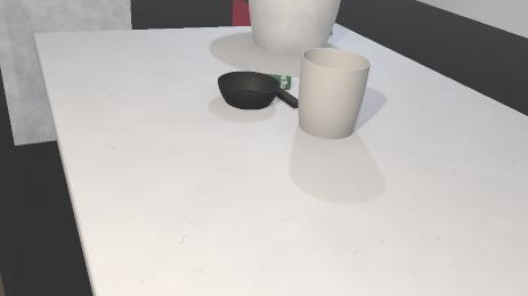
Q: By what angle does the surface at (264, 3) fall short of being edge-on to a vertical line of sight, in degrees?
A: 6 deg
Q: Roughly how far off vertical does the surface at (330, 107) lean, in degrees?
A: 4 deg
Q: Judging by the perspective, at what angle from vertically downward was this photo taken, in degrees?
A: 61 deg
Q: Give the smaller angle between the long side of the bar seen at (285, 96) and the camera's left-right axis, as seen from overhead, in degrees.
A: 60 deg
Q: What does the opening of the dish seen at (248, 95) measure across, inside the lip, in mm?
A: 99 millimeters
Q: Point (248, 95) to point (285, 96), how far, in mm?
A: 89 millimeters
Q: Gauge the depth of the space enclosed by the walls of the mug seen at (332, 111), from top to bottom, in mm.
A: 107 millimeters
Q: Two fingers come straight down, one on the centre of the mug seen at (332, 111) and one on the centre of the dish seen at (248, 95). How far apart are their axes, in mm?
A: 146 millimeters
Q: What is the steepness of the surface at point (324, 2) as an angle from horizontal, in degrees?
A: 85 deg
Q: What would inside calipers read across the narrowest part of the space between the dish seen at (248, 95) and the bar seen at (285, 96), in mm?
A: 11 millimeters
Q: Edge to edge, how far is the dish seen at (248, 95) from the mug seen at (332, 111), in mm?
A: 48 millimeters
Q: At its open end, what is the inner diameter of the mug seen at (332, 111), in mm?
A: 97 millimeters
